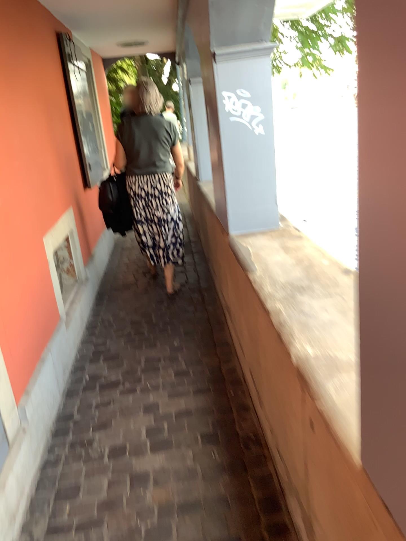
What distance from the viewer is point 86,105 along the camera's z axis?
4086mm

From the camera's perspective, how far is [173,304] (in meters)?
3.54

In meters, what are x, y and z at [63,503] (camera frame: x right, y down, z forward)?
(-0.53, 0.92, 1.74)

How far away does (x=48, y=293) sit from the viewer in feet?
8.11

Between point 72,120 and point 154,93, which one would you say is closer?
point 154,93

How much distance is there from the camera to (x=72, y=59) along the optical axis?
3.80m

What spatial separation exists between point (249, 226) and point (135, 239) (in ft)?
4.96

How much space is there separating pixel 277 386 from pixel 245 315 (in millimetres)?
640

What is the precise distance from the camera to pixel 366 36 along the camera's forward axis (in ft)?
1.94

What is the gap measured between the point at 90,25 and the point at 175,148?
5.42 feet

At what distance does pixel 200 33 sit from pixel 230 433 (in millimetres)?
1900

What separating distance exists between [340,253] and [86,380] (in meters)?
1.56

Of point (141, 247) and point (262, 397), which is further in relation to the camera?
point (141, 247)

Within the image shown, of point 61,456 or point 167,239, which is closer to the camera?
point 61,456

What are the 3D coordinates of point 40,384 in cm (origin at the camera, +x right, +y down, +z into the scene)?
(-75, 56, 209)

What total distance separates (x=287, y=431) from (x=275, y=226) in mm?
1266

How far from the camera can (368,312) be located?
0.70m

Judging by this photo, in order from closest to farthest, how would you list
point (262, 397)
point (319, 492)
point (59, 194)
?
point (319, 492), point (262, 397), point (59, 194)

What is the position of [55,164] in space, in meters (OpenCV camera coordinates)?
(-0.98, -0.66, 3.00)

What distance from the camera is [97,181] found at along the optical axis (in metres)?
4.08

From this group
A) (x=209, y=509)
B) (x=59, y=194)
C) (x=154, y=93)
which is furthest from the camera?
(x=154, y=93)

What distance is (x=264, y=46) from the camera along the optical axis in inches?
84.1

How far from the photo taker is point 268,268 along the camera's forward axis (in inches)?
75.1
